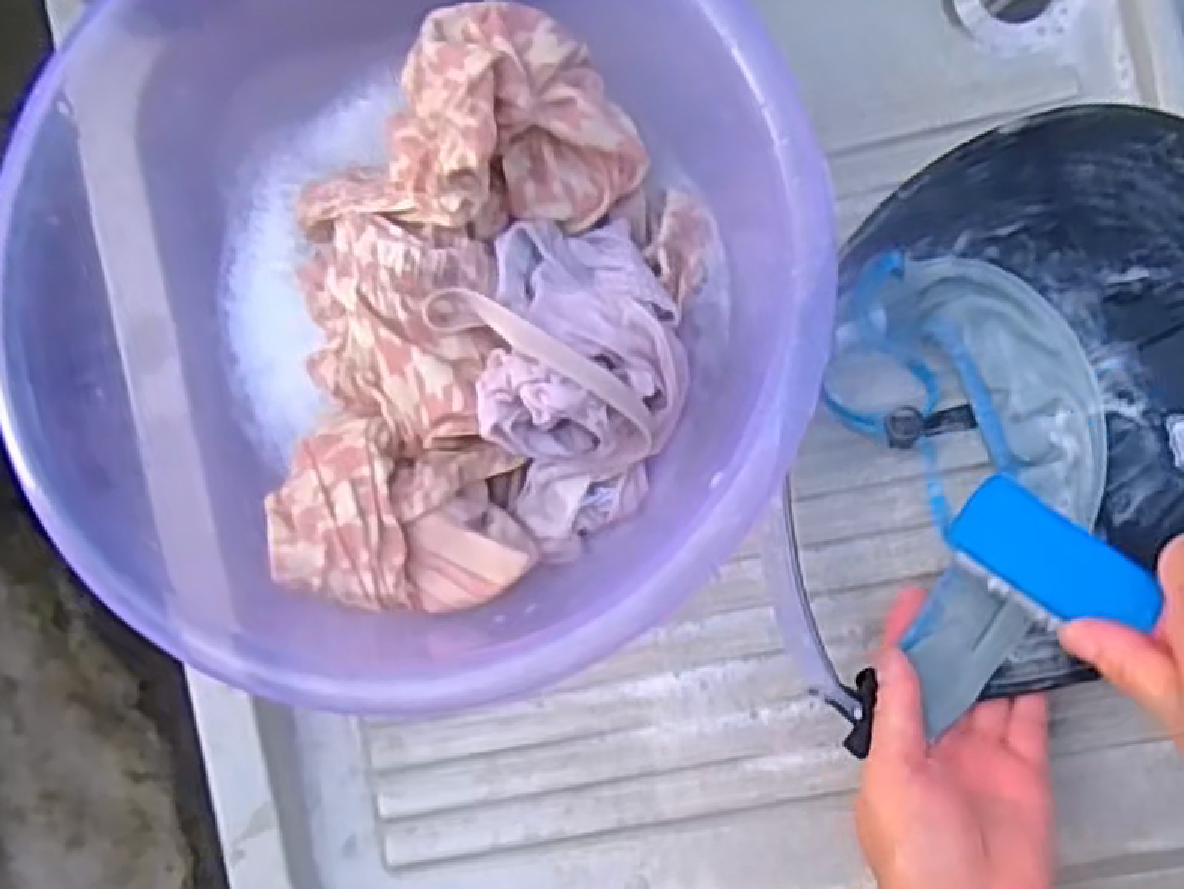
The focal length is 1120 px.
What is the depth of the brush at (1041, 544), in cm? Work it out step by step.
Edges: (962, 505), (1151, 633)
Actual span parallel to the image plane: about 9.0 cm
Span in the image = sqrt((1151 - 962)^2 + (633 - 505)^2) = 228 px
Distance from the camera = focal length * actual span / span in the image = 1120 * 9.0 / 228 = 44.2 cm
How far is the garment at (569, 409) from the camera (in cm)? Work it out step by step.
Edges: (511, 226), (578, 549)
Actual span parallel to the image plane: about 13.8 cm
Span in the image = sqrt((578 - 511)^2 + (549 - 226)^2) = 330 px
Distance from the camera = focal length * actual span / span in the image = 1120 * 13.8 / 330 = 46.8 cm
